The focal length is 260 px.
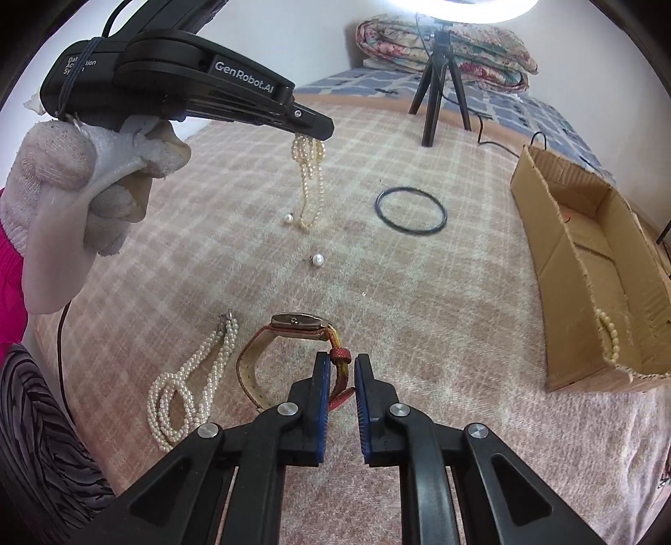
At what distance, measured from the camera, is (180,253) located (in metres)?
0.228

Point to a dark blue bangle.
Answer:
(411,208)

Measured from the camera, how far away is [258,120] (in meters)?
0.114

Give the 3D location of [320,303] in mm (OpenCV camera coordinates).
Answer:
(-13, 8, 185)

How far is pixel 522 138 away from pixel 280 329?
0.549 meters

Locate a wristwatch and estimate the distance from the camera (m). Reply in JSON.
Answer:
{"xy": [299, 324], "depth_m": 0.137}

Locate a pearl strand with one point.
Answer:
(609, 336)

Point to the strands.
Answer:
[310,180]

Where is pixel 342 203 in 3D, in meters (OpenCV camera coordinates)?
(0.005, -0.087, 0.242)

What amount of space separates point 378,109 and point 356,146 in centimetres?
18.3

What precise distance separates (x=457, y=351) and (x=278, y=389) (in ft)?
0.397

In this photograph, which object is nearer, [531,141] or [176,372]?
[176,372]

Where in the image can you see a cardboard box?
[587,273]

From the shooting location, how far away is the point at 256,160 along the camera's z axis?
0.311 meters

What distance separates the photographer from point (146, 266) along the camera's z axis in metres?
0.225

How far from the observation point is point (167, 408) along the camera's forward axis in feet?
0.485

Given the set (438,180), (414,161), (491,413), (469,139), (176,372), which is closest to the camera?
(491,413)

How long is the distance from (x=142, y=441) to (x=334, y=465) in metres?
0.152

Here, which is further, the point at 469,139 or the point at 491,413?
the point at 469,139

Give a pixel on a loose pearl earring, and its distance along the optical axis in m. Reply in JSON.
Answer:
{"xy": [318, 260], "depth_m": 0.201}

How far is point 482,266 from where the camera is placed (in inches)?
7.42

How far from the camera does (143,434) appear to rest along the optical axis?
0.136 meters

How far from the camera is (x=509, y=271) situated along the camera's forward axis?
7.24 inches
